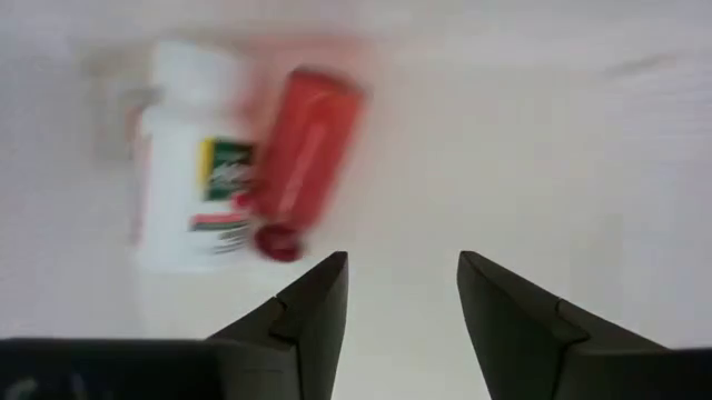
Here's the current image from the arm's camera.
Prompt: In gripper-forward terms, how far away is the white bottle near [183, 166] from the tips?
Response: ~7 centimetres.

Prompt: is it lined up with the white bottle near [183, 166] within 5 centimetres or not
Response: No.

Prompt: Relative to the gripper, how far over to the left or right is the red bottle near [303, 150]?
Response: Left 4 centimetres.

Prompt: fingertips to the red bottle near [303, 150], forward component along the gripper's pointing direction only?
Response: ~8 centimetres.

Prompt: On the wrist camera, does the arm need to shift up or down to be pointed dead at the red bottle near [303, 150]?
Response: Up.

